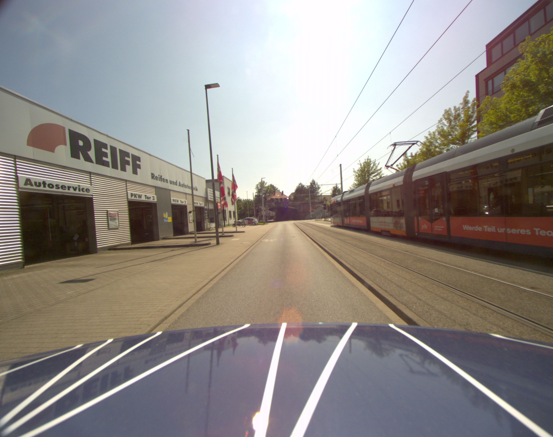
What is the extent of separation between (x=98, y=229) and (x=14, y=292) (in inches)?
264

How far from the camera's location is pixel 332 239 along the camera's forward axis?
1249 centimetres

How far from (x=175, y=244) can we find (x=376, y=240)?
41.6ft

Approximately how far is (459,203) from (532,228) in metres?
1.95

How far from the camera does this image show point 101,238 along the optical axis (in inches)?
461

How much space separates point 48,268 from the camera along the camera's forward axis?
8.74 metres

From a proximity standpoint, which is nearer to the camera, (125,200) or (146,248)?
(146,248)

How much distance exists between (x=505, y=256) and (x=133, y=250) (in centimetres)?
1536

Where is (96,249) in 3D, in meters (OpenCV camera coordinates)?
(-9.46, 1.64, 11.38)

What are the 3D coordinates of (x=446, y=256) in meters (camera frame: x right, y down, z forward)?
(5.38, 1.19, 6.33)

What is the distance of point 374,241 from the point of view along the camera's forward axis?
34.5ft

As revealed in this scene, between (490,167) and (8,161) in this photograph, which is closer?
(490,167)

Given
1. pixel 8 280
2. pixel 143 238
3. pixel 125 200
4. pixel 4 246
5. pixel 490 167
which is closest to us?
pixel 490 167

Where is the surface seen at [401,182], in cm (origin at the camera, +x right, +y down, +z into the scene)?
(564, -160, 913)

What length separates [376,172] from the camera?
123ft

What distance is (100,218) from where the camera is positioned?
11.8 metres

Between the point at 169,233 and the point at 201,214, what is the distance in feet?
26.6

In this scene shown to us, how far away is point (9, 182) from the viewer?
813cm

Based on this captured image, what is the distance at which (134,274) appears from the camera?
6.87 meters

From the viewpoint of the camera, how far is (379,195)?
12.0 meters

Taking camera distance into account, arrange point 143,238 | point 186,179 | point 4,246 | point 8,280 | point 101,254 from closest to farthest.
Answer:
point 8,280 < point 4,246 < point 101,254 < point 143,238 < point 186,179

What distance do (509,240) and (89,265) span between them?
13.9 m

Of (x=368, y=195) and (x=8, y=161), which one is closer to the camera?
(x=8, y=161)
